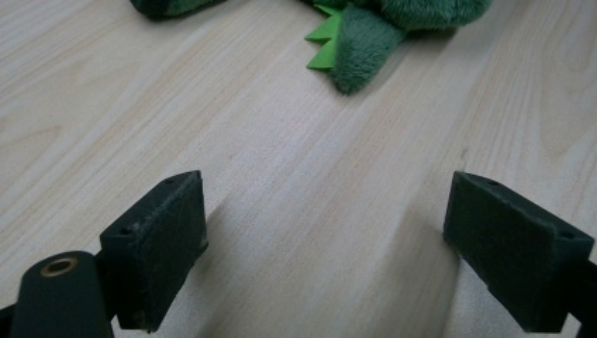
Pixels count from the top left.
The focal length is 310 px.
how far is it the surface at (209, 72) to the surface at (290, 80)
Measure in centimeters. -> 3.7 cm
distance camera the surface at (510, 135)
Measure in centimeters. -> 12.1 cm
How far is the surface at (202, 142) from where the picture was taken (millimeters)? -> 119 mm
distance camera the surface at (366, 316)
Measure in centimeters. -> 9.2 cm
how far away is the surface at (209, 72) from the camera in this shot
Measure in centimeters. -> 13.6 cm
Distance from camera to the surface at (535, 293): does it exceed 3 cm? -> yes
